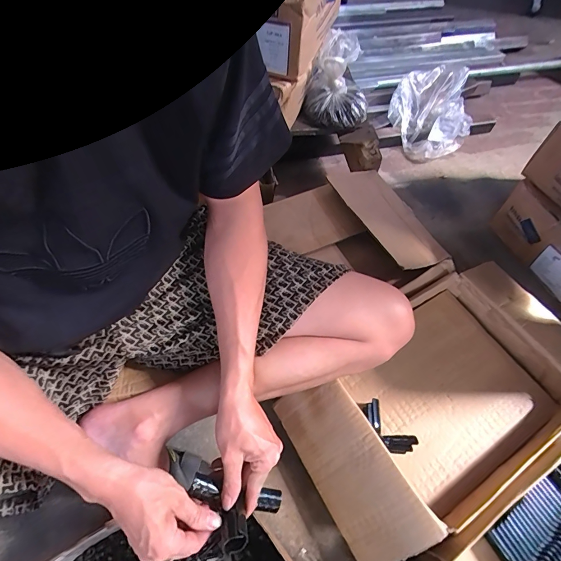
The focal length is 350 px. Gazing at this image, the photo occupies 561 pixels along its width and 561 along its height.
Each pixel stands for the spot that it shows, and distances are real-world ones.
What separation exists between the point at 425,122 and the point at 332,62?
41.6 cm

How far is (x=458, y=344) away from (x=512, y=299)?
13.6cm

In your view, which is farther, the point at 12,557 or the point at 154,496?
the point at 12,557

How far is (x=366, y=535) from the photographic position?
48.4cm

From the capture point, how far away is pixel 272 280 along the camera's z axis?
48.9cm

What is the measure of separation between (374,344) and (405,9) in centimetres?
134.0

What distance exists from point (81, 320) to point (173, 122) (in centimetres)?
25.3

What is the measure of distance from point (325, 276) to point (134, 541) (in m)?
0.372

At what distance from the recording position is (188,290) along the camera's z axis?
47.8cm

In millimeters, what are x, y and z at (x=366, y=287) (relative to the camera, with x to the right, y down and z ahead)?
(120, 10, 485)

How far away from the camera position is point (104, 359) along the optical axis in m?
0.453

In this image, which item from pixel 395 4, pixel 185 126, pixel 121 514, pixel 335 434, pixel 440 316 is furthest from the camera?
pixel 395 4

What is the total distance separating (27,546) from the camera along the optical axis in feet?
1.678

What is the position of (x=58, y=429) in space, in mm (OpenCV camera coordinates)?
(-232, 156, 364)

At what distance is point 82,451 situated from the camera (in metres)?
0.363

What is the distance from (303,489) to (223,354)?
298 millimetres

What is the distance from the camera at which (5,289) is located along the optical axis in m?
0.340

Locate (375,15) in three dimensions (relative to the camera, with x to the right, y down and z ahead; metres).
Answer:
(0.334, -0.926, 1.220)

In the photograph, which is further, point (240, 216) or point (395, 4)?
point (395, 4)

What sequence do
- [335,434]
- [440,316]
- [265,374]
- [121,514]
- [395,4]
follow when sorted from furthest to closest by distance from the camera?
[395,4] > [440,316] > [335,434] > [265,374] > [121,514]

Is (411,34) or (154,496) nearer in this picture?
(154,496)

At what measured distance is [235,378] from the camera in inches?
16.74

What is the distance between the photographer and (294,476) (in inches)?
22.66
